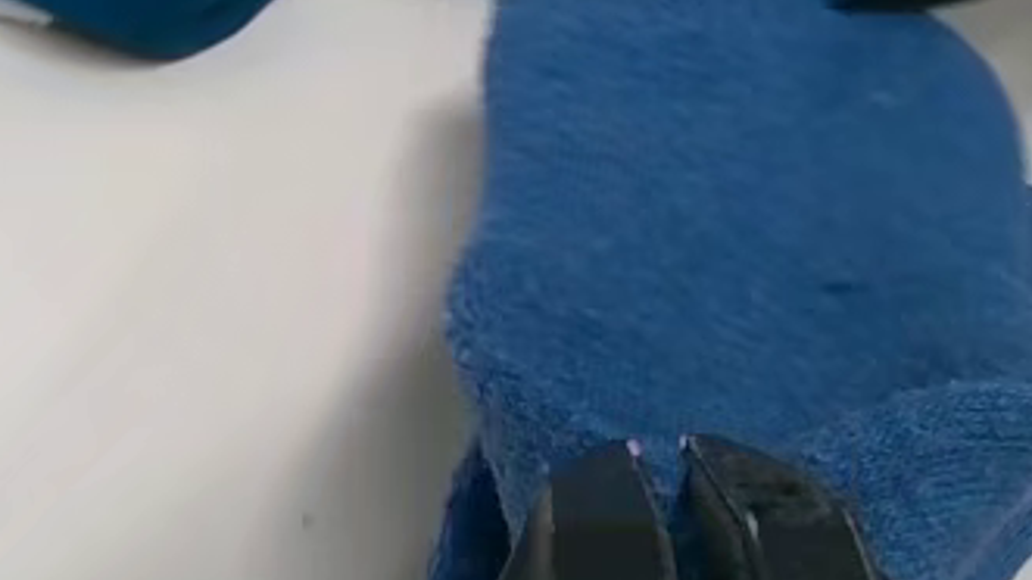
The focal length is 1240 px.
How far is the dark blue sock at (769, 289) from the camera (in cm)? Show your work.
Actual span ≈ 8.0 cm
Opposite edges: (449, 299), (1029, 282)
Span in the image = sqrt((1029 - 449)^2 + (299 - 282)^2) = 580 px
Distance = focal length * actual span / span in the image = 1240 * 8.0 / 580 = 17.1 cm
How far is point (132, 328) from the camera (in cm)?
17.2
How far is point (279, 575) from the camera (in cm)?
15.5
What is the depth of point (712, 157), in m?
0.181
